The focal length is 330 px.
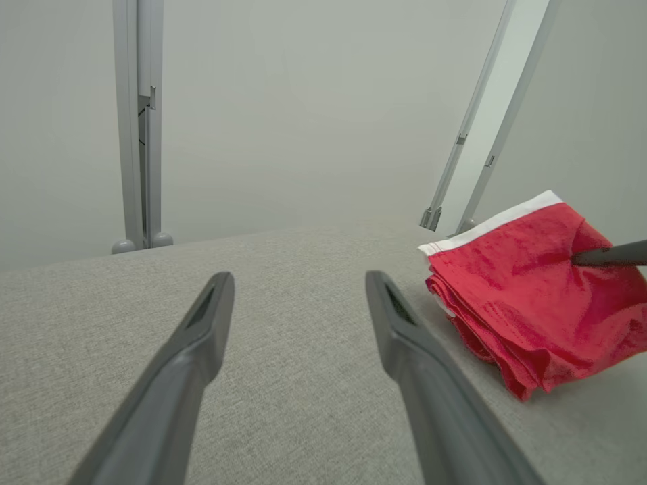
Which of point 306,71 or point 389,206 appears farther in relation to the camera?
point 389,206

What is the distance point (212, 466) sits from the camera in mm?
153

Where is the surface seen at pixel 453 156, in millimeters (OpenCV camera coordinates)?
(451, -297, 1167)

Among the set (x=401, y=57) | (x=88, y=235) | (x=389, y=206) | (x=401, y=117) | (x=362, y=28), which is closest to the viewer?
(x=88, y=235)

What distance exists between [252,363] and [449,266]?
189mm

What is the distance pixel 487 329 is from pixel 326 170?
64.7 centimetres

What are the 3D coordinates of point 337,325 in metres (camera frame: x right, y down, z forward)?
(0.011, 0.067, 0.269)

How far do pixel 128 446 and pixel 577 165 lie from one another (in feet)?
3.610

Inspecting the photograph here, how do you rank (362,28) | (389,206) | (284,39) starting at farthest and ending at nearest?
(389,206) → (362,28) → (284,39)

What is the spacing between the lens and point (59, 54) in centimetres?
40.1

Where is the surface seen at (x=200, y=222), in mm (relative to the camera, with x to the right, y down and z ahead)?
(-256, -40, 680)

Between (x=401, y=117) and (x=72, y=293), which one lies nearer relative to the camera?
(x=72, y=293)

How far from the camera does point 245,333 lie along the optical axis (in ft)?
0.780

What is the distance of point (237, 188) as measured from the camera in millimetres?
698

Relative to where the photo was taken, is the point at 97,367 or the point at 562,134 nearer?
the point at 97,367

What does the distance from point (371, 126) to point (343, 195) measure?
0.197 metres

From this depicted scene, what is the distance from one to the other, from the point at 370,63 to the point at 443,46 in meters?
0.287

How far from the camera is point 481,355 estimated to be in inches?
10.61

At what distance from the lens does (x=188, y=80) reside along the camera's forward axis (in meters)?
0.535

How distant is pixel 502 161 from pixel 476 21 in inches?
16.38

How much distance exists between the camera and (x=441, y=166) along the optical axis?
119.2 cm

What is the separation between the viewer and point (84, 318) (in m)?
0.220

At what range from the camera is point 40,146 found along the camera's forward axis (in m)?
0.430
